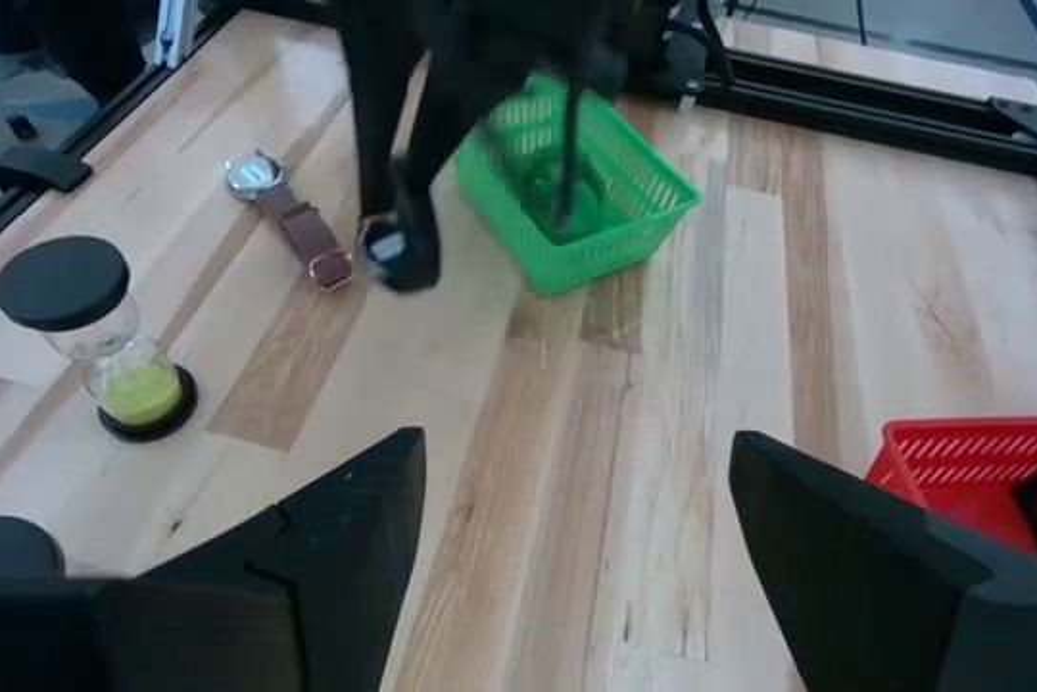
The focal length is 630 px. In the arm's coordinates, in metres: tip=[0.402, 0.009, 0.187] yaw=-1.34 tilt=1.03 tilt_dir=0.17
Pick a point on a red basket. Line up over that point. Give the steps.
Red basket: pixel (949, 464)
Spot straight below the gripper: (494, 682)
Offset right in the picture: about 0.232 m
Offset up in the picture: about 0.101 m
Picture right, in the arm's axes = (cos(yaw), sin(yaw)) = (cos(-1.34), sin(-1.34)) = (0.229, -0.973)
Picture up, in the arm's axes = (-sin(yaw), cos(yaw)) = (0.973, 0.229)
Move = offset right * picture right + offset up * picture up = 0.232 * (0.229, -0.973) + 0.101 * (0.973, 0.229) = (0.151, -0.203) m
Target = tip + move = (0.402, 0.009) + (0.151, -0.203) = (0.553, -0.194) m
Distance to move = sqrt(0.151^2 + (-0.203)^2) = 0.253 m
Lined up before moving (within 0.02 m)? 0.253 >= 0.02, so no
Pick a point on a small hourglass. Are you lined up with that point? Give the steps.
Small hourglass: pixel (62, 285)
Spot straight below the gripper: (494, 682)
Offset right in the picture: about -0.182 m
Offset up in the picture: about 0.118 m
Picture right, in the arm's axes = (cos(yaw), sin(yaw)) = (cos(-1.34), sin(-1.34)) = (0.229, -0.973)
Picture up, in the arm's axes = (-sin(yaw), cos(yaw)) = (0.973, 0.229)
Move = offset right * picture right + offset up * picture up = -0.182 * (0.229, -0.973) + 0.118 * (0.973, 0.229) = (0.073, 0.204) m
Target = tip + move = (0.402, 0.009) + (0.073, 0.204) = (0.475, 0.213) m
Distance to move = sqrt(0.073^2 + 0.204^2) = 0.217 m
Lined up (within 0.02 m)? 0.217 >= 0.02, so no
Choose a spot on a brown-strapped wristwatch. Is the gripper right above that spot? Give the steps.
Brown-strapped wristwatch: pixel (258, 183)
Spot straight below the gripper: (494, 682)
Offset right in the picture: about -0.170 m
Offset up in the picture: about 0.295 m
Picture right, in the arm's axes = (cos(yaw), sin(yaw)) = (cos(-1.34), sin(-1.34)) = (0.229, -0.973)
Picture up, in the arm's axes = (-sin(yaw), cos(yaw)) = (0.973, 0.229)
Move = offset right * picture right + offset up * picture up = -0.170 * (0.229, -0.973) + 0.295 * (0.973, 0.229) = (0.248, 0.233) m
Target = tip + move = (0.402, 0.009) + (0.248, 0.233) = (0.650, 0.242) m
Distance to move = sqrt(0.248^2 + 0.233^2) = 0.340 m
Lined up (within 0.02 m)? 0.340 >= 0.02, so no
